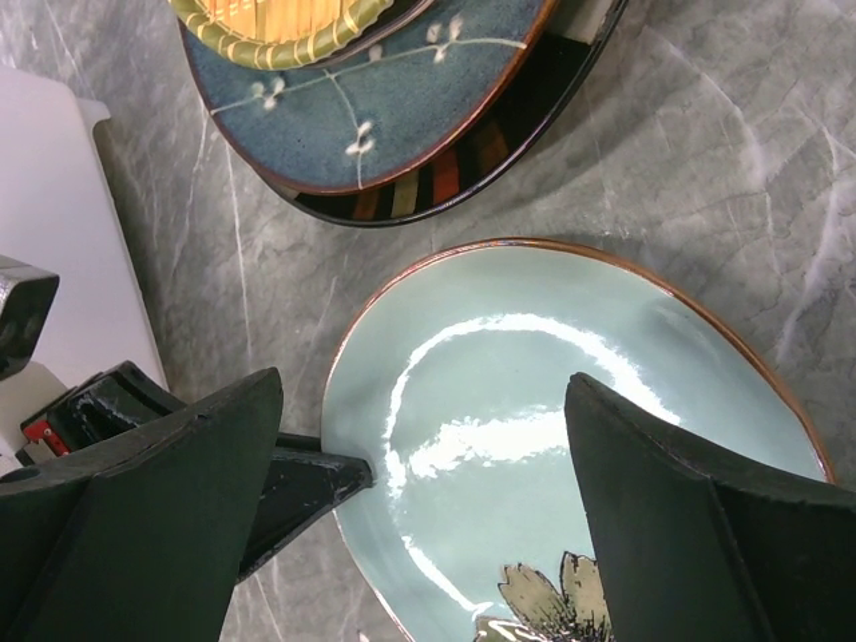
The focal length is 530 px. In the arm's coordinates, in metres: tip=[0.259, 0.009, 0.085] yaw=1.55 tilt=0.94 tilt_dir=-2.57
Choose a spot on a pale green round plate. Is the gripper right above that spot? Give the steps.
Pale green round plate: at (456, 364)
Going straight down, the gripper lands at: (531, 347)
Error right in the picture ≈ -0.034 m
Error up in the picture ≈ -0.012 m
Picture right, in the arm's axes = (cos(yaw), sin(yaw)) = (cos(1.55), sin(1.55)) = (0.021, 1.000)
Picture up, in the arm's axes = (-sin(yaw), cos(yaw)) = (-1.000, 0.021)
Move = error right × picture right + error up × picture up = -0.034 × (0.021, 1.000) + (-0.012) × (-1.000, 0.021) = (0.011, -0.034) m
Target = tip + move = (0.259, 0.009) + (0.011, -0.034) = (0.270, -0.025) m
Distance to move = √(0.011² + (-0.034)²) = 0.036 m
Lined up (within 0.02 m)? 0.036 ≥ 0.02, so no
